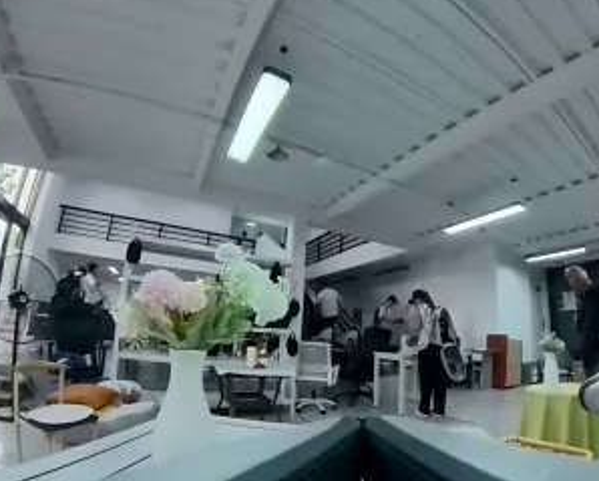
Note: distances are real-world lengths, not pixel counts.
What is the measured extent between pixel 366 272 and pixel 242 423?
4.893 m

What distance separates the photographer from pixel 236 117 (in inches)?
113.73

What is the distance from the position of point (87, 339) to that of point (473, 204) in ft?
17.148

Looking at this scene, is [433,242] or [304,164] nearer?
[304,164]

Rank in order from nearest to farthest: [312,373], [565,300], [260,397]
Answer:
[260,397] → [312,373] → [565,300]

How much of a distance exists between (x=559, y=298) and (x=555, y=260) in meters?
0.747

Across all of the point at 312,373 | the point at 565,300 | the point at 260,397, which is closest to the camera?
the point at 260,397

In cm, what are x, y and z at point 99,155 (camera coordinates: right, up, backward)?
(-255.4, 108.5, -361.3)

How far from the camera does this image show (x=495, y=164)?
295.5cm

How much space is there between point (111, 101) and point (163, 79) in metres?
0.703

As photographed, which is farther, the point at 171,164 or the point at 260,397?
the point at 171,164

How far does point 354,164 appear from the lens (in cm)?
345.1

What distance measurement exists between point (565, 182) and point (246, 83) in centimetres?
381.1

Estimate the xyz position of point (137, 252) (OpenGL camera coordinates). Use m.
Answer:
(-1.714, -0.106, -3.126)

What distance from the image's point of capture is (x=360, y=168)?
3484 mm

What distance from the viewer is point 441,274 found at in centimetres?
505.6

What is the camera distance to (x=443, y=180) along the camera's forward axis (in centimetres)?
347.8

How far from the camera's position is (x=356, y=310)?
5.272 m

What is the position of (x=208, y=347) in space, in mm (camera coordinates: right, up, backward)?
(-151, -168, -472)

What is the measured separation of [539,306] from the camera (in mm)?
4478

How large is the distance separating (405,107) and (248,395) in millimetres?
3076

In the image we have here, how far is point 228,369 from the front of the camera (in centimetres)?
250.5
